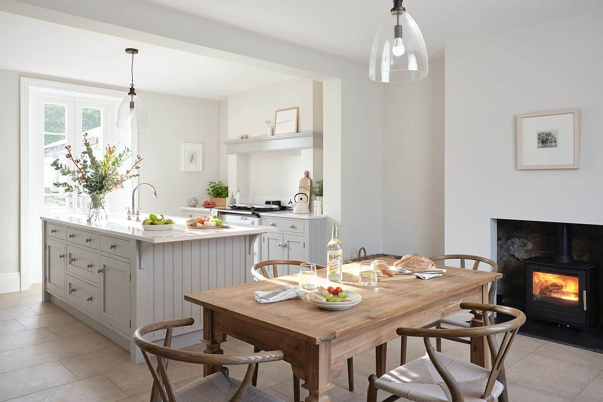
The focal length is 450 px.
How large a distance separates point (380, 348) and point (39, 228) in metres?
4.83

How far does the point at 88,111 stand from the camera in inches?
240

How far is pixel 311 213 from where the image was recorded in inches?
211

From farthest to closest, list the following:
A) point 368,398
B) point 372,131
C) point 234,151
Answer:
1. point 234,151
2. point 372,131
3. point 368,398

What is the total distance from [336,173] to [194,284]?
2061 mm

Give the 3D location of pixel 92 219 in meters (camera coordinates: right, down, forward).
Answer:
(-1.91, 0.17, 4.14)

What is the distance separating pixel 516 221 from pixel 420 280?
2.46 metres

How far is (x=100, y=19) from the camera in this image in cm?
310

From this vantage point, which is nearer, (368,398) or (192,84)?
(368,398)

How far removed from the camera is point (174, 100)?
6.63 m

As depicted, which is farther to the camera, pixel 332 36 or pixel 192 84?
pixel 192 84

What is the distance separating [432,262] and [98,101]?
17.3 feet

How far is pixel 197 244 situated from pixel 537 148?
9.37 feet

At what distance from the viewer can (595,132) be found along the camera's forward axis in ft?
11.4

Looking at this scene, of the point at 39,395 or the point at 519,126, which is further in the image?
the point at 519,126

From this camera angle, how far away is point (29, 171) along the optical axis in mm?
5547

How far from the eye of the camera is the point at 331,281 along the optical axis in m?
2.26

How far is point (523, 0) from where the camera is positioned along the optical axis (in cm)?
332

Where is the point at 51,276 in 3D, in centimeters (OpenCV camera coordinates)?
(-254, 77, 461)

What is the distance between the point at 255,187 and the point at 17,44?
10.8 ft

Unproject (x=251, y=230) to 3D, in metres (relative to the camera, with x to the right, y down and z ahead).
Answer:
(-0.40, 0.24, 3.67)

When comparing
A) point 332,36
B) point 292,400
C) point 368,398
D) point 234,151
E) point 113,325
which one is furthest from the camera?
point 234,151

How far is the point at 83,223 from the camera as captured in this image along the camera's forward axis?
3975 millimetres
